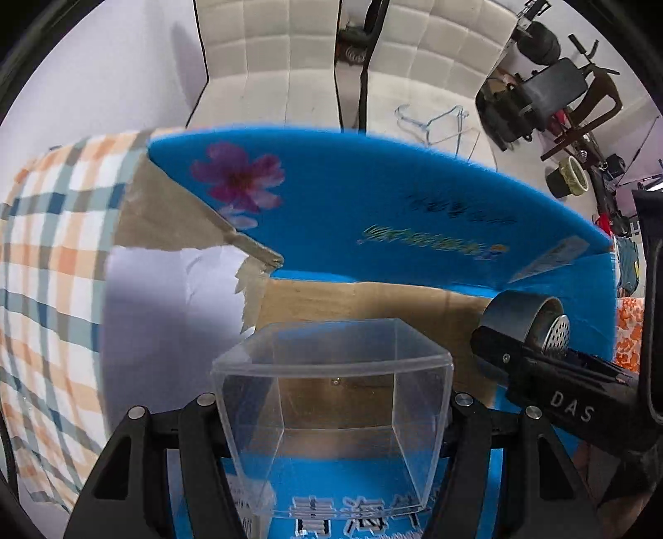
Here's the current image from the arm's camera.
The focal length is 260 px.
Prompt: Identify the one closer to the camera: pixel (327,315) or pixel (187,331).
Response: pixel (187,331)

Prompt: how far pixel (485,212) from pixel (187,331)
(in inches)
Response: 7.9 inches

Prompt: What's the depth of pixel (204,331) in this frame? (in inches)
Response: 6.2 inches

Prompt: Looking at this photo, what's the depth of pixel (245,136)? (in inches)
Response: 3.8 inches

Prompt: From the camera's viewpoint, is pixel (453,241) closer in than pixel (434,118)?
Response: yes

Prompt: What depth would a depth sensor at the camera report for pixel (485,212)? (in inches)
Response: 5.0 inches

